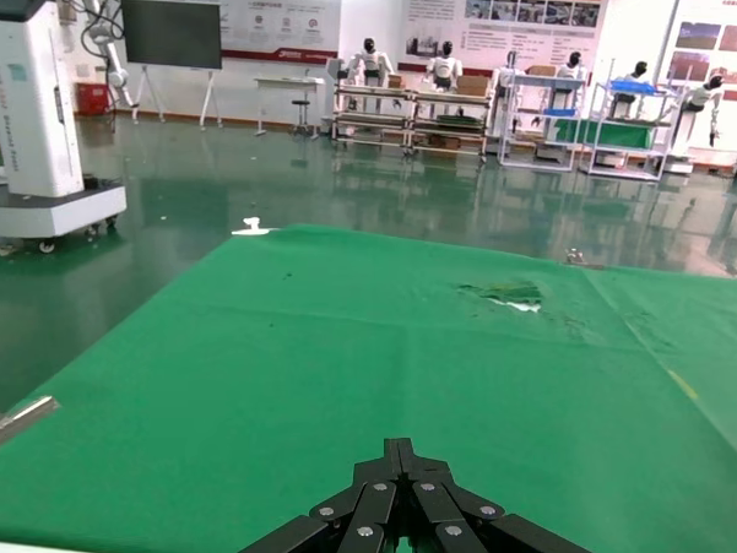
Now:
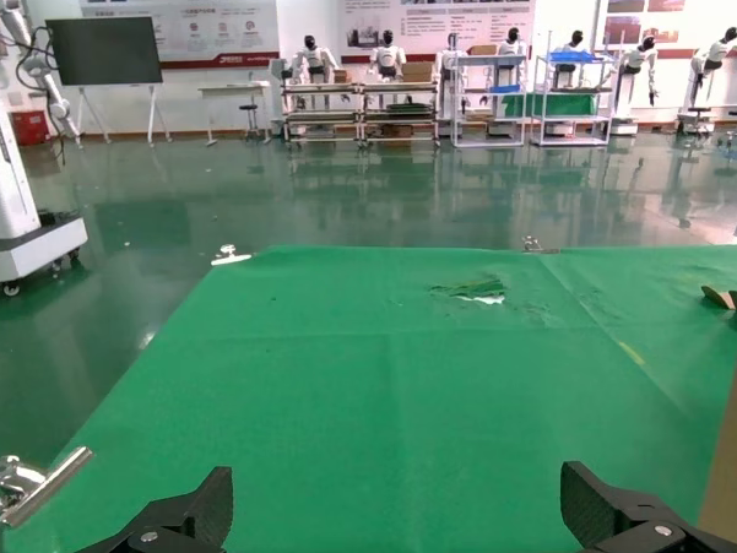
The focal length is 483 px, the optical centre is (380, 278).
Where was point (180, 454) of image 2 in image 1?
[151, 419]
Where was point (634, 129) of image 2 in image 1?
[689, 168]
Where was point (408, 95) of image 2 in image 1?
[460, 107]
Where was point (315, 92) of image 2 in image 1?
[368, 95]
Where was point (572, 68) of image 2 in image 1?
[631, 98]
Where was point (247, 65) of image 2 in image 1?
[304, 61]
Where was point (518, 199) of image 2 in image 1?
[558, 224]
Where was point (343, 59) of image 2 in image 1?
[400, 66]
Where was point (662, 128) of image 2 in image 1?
[719, 171]
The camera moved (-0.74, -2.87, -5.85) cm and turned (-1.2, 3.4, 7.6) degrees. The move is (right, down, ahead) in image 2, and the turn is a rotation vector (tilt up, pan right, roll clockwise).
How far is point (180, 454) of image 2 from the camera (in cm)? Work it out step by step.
Same point in image 1: (151, 419)
Lens distortion: small
Corrected for the turn = (151, 419) rotated by (1.2, -3.4, -7.6) degrees = (137, 444)
Disparity in x = 137 - 180 = -43 px
Pixels from centre = 137 - 380 = -243 px
Depth = (focal length * move right - pixels from centre * move ahead) / disparity = (483 * (-0.74) - (-243) * (-5.85)) / (-43) = (-357.42 - 1421.55) / (-43) = -1778.97 / (-43) = 41.4 cm
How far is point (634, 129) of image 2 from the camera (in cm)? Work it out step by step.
Same point in image 1: (689, 168)
Lens distortion: small
Corrected for the turn = (689, 168) rotated by (1.2, -3.4, -7.6) degrees = (635, 124)
Disparity in y = 124 - 129 = -5 px, too small to triangulate
Depth: about 581.0 cm
